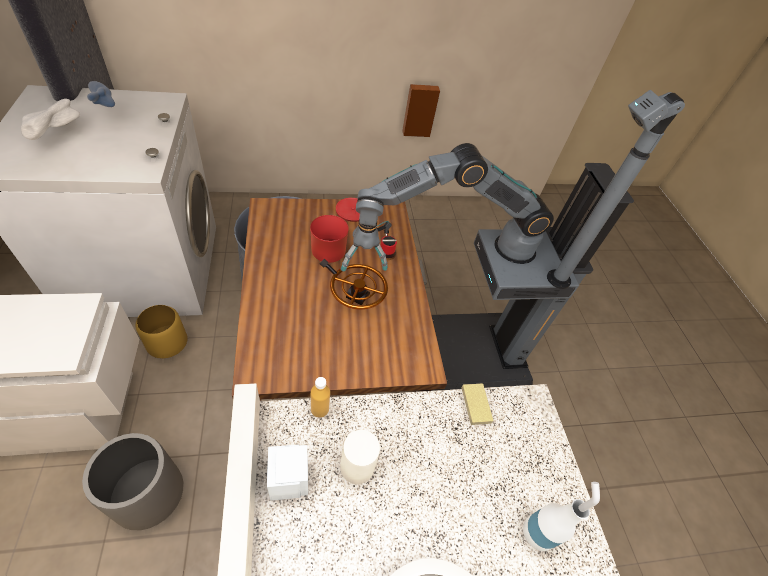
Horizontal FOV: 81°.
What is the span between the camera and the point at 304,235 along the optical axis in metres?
1.888

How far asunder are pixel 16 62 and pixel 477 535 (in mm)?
3131

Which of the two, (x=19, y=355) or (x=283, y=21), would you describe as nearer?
(x=19, y=355)

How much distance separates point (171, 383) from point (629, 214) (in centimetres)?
350.9

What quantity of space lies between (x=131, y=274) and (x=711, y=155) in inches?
159.17

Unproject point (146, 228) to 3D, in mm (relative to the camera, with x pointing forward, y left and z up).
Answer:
(2013, 1060, 265)

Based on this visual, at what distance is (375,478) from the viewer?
1.277 meters

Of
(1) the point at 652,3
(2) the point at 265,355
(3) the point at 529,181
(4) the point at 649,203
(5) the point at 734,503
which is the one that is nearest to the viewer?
(2) the point at 265,355

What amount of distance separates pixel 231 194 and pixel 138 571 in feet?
7.519

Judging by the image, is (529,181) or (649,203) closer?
(529,181)

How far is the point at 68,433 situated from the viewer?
1.871 meters

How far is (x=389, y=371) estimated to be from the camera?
1528mm

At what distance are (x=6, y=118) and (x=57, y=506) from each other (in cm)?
168.0

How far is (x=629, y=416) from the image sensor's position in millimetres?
2464

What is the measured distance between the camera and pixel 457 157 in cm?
133.4

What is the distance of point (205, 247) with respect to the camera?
256.1 centimetres

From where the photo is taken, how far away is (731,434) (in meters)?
2.471

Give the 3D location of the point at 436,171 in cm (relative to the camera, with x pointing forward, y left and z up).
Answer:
(131.4, -15.3, 33.9)

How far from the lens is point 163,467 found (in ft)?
5.639

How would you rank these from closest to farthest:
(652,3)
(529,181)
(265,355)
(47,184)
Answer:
(265,355)
(47,184)
(652,3)
(529,181)

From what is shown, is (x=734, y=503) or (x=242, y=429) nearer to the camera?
(x=242, y=429)

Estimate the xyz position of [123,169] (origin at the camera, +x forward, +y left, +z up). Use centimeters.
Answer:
(186.2, 107.5, 48.9)

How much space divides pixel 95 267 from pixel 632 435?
2.848 meters
